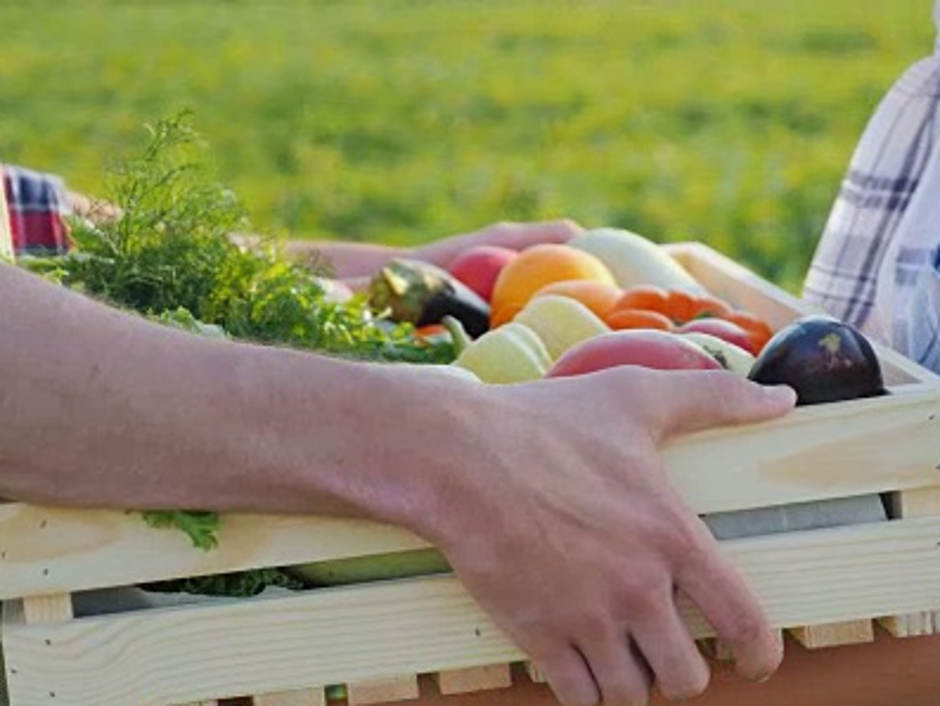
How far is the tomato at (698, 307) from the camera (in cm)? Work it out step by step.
Edge pixels: (667, 308), (729, 308)
Actual size ~ 6.4 cm
Size in pixels = 729 - 667 = 62 px
Focal length ~ 2250 px
Depth = focal length * actual size / size in pixels = 2250 * 6.4 / 62 = 232.3 cm
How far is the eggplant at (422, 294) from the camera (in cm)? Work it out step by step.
Edge pixels: (370, 281), (489, 312)
Actual size ~ 14.0 cm
Size in pixels = sqrt((489 - 370)**2 + (312 - 281)**2) = 123 px
Depth = focal length * actual size / size in pixels = 2250 * 14.0 / 123 = 256.1 cm
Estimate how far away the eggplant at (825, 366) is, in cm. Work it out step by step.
Edge pixels: (747, 376), (879, 361)
Actual size ~ 11.0 cm
Size in pixels = sqrt((879 - 747)**2 + (376 - 361)**2) = 133 px
Depth = focal length * actual size / size in pixels = 2250 * 11.0 / 133 = 186.1 cm
